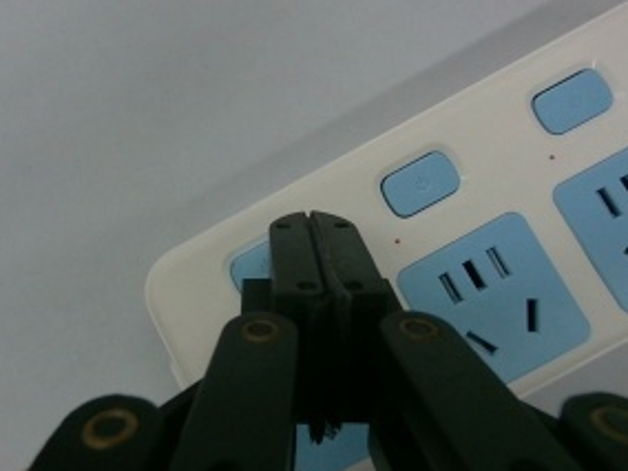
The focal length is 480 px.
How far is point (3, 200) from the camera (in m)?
0.161
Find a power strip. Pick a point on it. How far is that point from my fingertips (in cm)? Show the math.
Where the fingertips would meet: pixel (310, 251), depth ≈ 11.4 cm
Power strip: pixel (538, 202), depth ≈ 11.7 cm
Ahead = object depth - fingertip depth = 11.7 - 11.4 = 0.3 cm
Right of the fingertips ≈ 5.6 cm
Down from the fingertips ≈ -1.2 cm
Straight-line distance = sqrt(ahead^2 + right^2 + down^2) = sqrt(0.3^2 + 5.6^2 + (-1.2)^2) = 5.7 cm
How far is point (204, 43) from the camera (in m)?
0.161
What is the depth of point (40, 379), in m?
0.154
